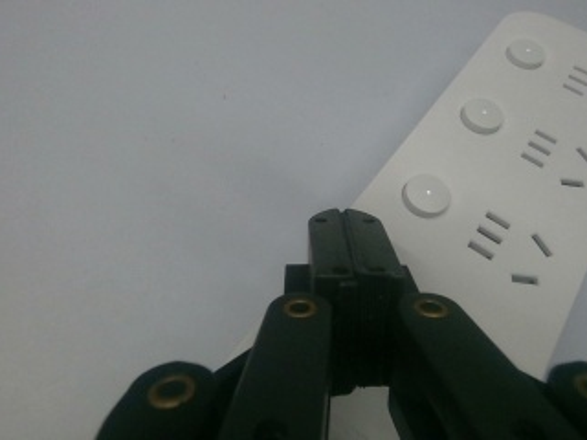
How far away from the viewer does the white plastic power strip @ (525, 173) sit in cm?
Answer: 12.4 cm.
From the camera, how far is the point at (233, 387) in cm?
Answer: 6.3 cm.
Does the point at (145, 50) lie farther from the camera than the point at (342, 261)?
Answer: Yes.
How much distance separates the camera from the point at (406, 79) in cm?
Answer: 18.8 cm.
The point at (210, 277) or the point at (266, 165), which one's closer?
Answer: The point at (210, 277).
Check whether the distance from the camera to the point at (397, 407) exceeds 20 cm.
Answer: No.
